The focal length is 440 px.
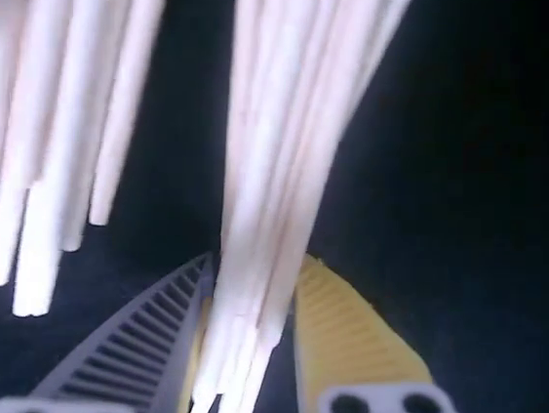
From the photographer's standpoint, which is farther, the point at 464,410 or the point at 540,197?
the point at 464,410

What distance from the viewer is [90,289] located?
4.97 inches

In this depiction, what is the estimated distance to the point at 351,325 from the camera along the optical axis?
12.1cm

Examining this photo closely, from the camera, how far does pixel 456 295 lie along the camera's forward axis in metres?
0.136

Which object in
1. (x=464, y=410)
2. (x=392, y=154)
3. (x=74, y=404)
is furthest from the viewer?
(x=464, y=410)

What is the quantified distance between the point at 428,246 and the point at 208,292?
0.067 metres

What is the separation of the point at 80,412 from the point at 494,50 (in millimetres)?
116

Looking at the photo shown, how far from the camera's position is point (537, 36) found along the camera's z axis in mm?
100

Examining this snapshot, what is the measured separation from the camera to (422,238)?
125mm

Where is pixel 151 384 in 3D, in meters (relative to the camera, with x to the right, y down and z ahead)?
(-0.028, 0.041, 0.103)

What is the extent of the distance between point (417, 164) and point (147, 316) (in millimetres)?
83

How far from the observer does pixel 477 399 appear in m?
0.160

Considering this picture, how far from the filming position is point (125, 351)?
111mm

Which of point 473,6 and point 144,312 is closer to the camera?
point 473,6

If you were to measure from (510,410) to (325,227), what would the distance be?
109 mm

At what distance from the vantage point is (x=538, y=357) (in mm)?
153

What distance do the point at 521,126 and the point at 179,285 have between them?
0.332 ft

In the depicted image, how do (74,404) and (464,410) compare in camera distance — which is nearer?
(74,404)

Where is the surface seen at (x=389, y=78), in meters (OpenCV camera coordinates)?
(0.026, -0.029, 0.102)

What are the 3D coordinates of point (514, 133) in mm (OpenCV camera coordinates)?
(59, -18, 112)

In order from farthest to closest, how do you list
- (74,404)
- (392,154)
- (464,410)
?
(464,410) → (392,154) → (74,404)

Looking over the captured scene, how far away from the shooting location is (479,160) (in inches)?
4.50

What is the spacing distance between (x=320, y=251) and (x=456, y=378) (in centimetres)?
7.3
